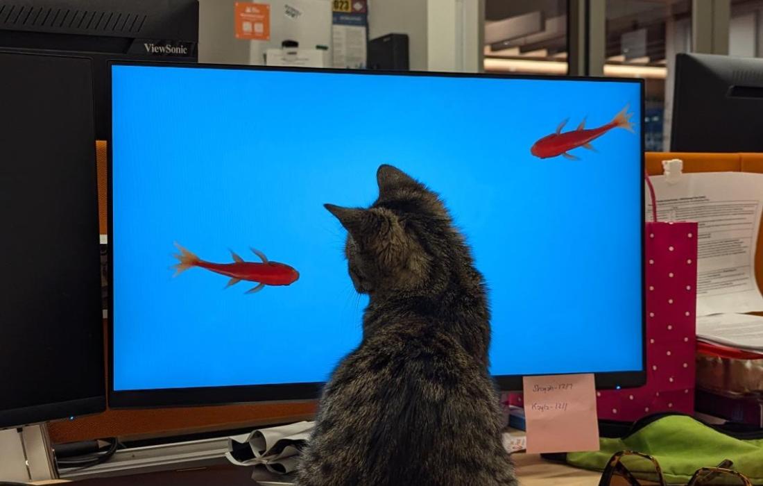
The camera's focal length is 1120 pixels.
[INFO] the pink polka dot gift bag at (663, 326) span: 263 millimetres.
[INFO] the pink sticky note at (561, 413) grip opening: 74 millimetres.
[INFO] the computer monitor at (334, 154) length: 522 millimetres.
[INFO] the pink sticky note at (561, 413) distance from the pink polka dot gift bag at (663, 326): 183 millimetres.
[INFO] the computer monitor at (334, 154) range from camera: 1089 millimetres.
